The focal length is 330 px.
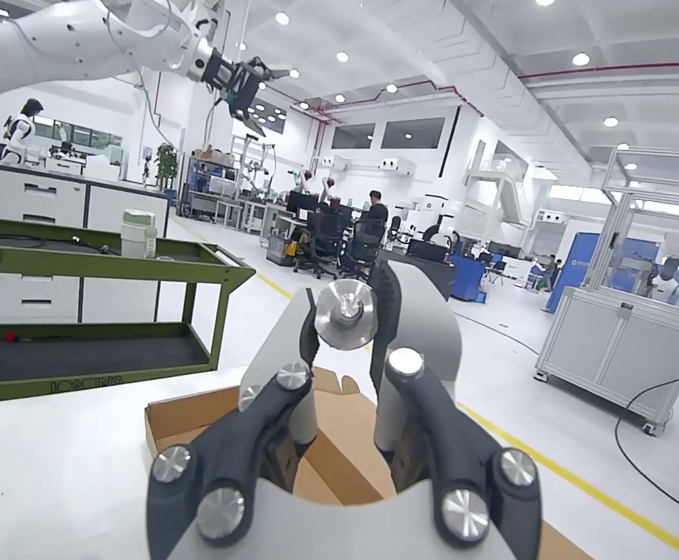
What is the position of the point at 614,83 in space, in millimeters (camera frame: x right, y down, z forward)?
(3820, -2763, 4125)

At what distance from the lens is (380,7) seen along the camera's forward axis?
3783 mm

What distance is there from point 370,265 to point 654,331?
133.83 inches

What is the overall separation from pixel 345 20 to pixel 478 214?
3.904 meters

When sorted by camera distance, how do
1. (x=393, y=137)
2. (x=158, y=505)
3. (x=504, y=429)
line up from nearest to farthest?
(x=158, y=505) → (x=504, y=429) → (x=393, y=137)

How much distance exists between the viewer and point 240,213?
6.306m

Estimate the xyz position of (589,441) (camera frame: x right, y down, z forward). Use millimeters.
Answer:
(1553, 1008, 1828)

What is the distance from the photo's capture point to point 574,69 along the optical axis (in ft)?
14.090

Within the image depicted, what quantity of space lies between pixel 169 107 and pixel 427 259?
608.2cm

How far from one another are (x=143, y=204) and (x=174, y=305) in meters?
1.023

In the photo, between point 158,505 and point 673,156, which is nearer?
point 158,505

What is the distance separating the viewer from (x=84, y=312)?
1.659 m

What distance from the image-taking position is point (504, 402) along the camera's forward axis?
2.117 metres

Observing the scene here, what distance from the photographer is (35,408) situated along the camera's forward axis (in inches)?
20.26

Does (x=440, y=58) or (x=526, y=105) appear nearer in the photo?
(x=440, y=58)

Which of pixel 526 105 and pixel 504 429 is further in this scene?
pixel 526 105

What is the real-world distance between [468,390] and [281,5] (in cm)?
559.7

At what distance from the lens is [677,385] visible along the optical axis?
195.9cm

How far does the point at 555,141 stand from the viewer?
6.145m

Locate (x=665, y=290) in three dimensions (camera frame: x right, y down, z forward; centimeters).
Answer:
(256.5, 8.1, 228.2)

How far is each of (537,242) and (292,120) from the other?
234.05 inches

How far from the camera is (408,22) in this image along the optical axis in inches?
153.96

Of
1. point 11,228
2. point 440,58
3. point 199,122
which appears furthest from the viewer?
point 199,122
